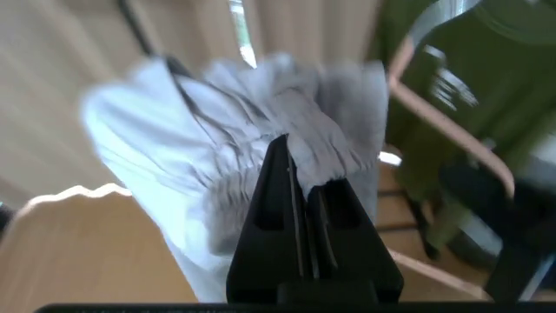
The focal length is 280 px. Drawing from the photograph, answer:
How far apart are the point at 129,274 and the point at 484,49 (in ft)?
4.785

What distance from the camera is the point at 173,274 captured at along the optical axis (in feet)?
4.042

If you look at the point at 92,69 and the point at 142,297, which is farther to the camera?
the point at 142,297

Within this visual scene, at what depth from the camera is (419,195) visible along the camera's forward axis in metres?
0.836

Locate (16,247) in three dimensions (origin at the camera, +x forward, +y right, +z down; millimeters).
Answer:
(1423, -1311, 456)

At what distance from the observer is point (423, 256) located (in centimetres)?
111.7

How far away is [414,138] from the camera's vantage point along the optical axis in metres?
0.755

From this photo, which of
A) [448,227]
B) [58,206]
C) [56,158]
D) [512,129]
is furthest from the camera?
[58,206]

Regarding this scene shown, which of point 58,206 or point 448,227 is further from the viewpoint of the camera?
point 58,206

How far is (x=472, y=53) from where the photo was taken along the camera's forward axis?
1.664 feet

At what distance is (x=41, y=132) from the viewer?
3.464ft

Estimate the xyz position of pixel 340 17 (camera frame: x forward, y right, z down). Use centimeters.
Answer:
(77.8, 17.4, -37.9)

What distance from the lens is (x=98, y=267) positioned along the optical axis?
1306 mm

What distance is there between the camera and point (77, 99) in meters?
0.936

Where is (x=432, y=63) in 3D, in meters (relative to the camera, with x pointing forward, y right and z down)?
(0.608, 0.331, -0.200)

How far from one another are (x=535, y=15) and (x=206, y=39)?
0.720 metres

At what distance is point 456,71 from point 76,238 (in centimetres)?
168.3

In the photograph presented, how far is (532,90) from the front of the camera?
0.435 meters

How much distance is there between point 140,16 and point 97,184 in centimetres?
101.5

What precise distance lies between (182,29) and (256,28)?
0.211 meters

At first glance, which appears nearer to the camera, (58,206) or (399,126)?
(399,126)

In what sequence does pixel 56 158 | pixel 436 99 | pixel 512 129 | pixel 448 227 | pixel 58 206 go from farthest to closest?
pixel 58 206 → pixel 56 158 → pixel 448 227 → pixel 436 99 → pixel 512 129

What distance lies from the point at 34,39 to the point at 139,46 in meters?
0.272
